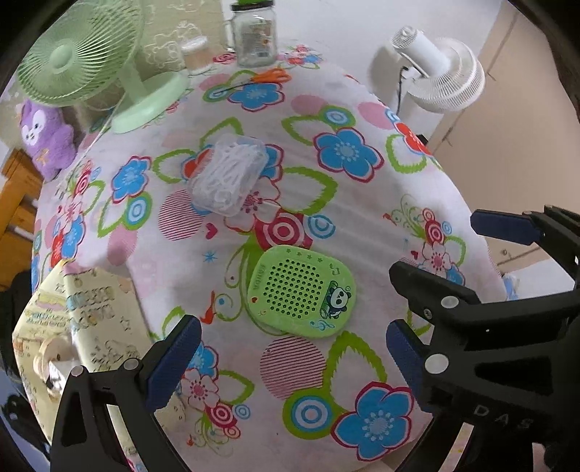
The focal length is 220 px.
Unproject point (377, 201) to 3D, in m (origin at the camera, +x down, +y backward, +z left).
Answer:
(-0.055, -0.219, -0.090)

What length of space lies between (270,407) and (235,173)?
22.7 centimetres

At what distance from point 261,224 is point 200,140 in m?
0.153

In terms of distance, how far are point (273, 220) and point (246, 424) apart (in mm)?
199

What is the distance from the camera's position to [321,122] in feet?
0.823

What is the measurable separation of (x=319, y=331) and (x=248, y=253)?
9.4 cm

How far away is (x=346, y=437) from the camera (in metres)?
0.154

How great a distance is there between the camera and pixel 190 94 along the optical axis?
28.1 cm

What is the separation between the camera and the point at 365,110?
262 millimetres

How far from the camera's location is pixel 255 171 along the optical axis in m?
0.218

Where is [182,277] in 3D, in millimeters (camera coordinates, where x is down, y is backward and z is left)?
(23, -197, 106)

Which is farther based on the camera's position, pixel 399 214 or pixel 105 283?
pixel 399 214

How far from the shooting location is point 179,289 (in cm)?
19.4

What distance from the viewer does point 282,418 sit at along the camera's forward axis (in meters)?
0.162

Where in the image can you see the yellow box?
(83,326)

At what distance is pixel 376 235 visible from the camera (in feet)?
0.682

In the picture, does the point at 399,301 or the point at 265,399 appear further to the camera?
the point at 399,301

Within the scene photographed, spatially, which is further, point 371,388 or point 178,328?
point 371,388
